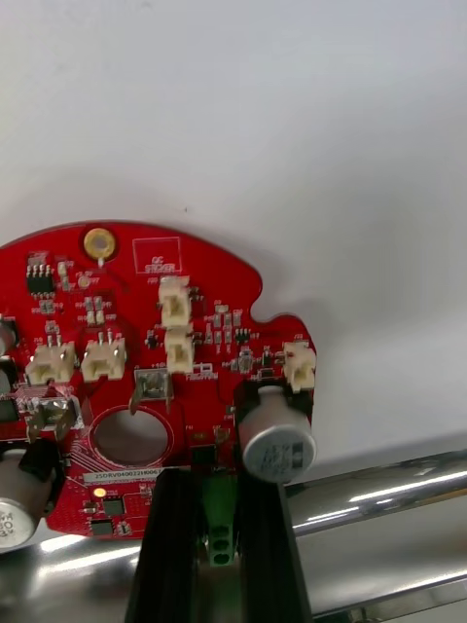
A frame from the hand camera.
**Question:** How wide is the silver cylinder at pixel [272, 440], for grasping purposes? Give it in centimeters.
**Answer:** 1.8 centimeters

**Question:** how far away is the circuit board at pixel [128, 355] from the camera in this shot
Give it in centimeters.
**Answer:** 9.0 centimeters

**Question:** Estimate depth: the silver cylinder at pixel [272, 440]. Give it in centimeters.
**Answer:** 8.4 centimeters

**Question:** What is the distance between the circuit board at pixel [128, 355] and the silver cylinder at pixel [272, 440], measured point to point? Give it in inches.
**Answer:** 1.5 inches

